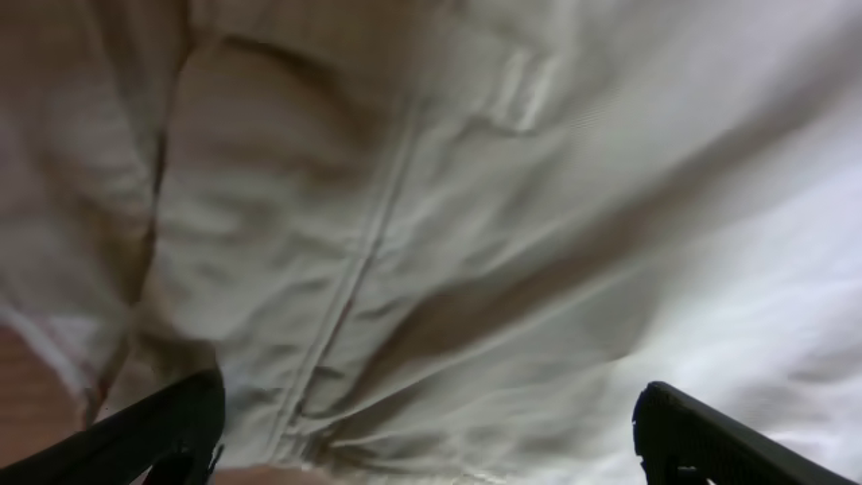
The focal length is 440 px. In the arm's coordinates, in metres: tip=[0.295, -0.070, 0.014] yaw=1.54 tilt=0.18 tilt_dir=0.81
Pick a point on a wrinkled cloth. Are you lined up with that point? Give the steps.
Wrinkled cloth: at (465, 210)
Spot straight below the gripper: (417, 325)
Error right in the picture: about 0.011 m
Error up in the picture: about 0.032 m
Picture right, in the arm's axes = (cos(yaw), sin(yaw)) = (cos(1.54), sin(1.54)) = (0.031, 1.000)
Picture up, in the arm's axes = (-sin(yaw), cos(yaw)) = (-1.000, 0.031)
Move = error right * picture right + error up * picture up = 0.011 * (0.031, 1.000) + 0.032 * (-1.000, 0.031) = (-0.032, 0.012) m
Goal = tip + move = (0.295, -0.070) + (-0.032, 0.012) = (0.263, -0.058) m
Length of the move = sqrt((-0.032)^2 + 0.012^2) = 0.034 m
Lined up (within 0.02 m)? 0.034 >= 0.02, so no
